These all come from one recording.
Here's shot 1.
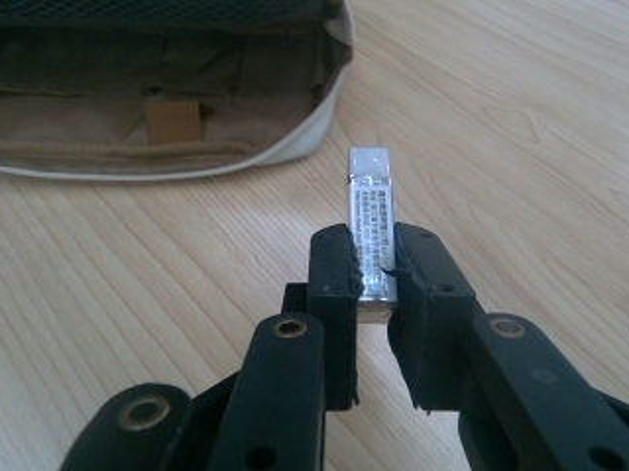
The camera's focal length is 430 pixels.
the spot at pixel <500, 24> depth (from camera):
9 inches
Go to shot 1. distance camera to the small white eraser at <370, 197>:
4 inches
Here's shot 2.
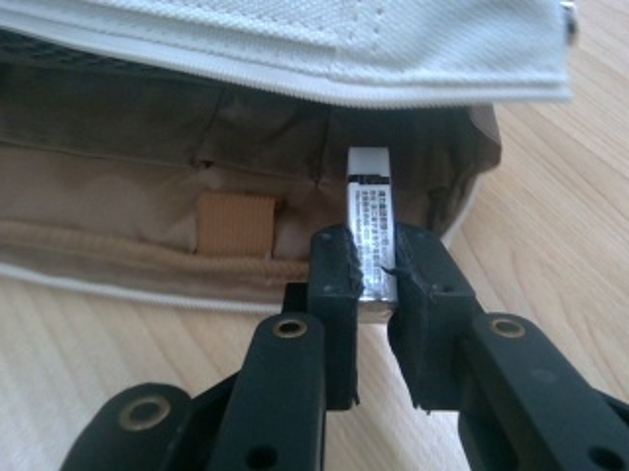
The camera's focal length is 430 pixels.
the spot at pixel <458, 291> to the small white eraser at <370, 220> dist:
1 inch
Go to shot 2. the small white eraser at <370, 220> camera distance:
4 inches
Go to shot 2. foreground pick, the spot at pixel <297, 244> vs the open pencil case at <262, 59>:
The open pencil case at <262, 59>
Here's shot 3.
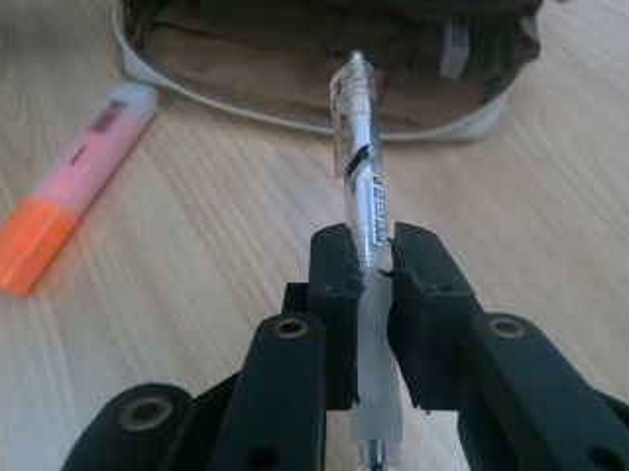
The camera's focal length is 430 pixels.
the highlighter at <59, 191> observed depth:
8 inches
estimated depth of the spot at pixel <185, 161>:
8 inches
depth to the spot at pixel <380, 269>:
4 inches
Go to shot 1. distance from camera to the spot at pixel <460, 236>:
7 inches
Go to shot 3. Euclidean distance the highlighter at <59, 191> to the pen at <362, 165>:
6 inches
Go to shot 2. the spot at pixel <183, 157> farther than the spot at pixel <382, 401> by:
1 inch
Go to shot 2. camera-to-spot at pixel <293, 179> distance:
6 inches
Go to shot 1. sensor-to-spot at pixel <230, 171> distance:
8 inches
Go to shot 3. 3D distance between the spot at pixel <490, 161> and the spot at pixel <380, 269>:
5 inches
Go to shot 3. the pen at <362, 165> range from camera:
4 inches
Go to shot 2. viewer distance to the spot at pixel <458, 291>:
3 inches
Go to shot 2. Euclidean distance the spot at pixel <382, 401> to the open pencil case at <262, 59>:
4 inches
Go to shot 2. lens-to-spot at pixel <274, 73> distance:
3 inches
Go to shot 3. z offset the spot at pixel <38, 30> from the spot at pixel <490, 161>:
3 inches
